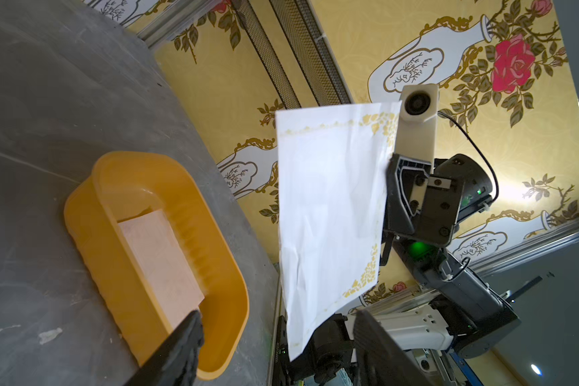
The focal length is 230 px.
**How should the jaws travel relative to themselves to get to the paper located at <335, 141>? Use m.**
0.034 m to the right; 0.056 m up; 0.064 m forward.

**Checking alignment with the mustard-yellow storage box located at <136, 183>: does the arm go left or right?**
Left.

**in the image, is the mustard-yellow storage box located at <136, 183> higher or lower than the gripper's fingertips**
Higher.

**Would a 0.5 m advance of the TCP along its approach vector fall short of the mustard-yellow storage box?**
No.

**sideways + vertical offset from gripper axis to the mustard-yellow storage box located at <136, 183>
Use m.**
0.190 m to the left; 0.037 m down.

